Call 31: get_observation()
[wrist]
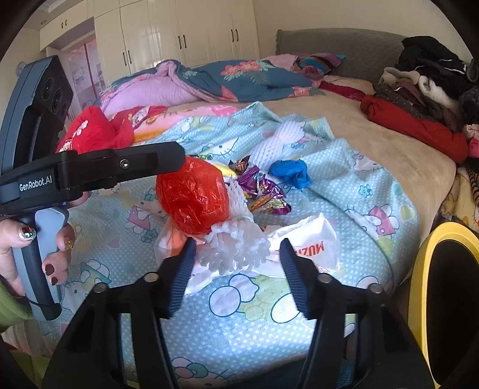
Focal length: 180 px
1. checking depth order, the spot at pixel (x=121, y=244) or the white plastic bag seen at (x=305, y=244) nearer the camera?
The white plastic bag seen at (x=305, y=244).
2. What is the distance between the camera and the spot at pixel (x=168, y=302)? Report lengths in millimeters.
Roughly 61 millimetres.
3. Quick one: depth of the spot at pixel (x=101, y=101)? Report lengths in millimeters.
Roughly 810 millimetres.
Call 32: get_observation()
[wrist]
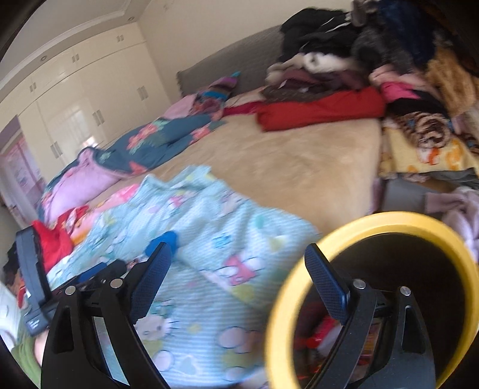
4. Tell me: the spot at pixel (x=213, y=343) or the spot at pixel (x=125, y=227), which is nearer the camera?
The spot at pixel (x=213, y=343).
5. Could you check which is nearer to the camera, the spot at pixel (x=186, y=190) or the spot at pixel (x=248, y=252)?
The spot at pixel (x=248, y=252).
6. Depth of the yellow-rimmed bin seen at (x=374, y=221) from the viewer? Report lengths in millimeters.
Roughly 183 millimetres.
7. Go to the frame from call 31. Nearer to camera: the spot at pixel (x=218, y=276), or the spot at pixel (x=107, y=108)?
The spot at pixel (x=218, y=276).
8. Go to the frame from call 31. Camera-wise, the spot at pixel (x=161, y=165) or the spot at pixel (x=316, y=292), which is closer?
The spot at pixel (x=316, y=292).
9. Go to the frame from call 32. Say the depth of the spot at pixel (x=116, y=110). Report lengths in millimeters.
Roughly 2081 millimetres.
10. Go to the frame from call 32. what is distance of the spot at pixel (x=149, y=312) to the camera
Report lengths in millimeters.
Roughly 209 millimetres.
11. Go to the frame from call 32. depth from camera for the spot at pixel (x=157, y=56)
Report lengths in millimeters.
Roughly 2069 millimetres.
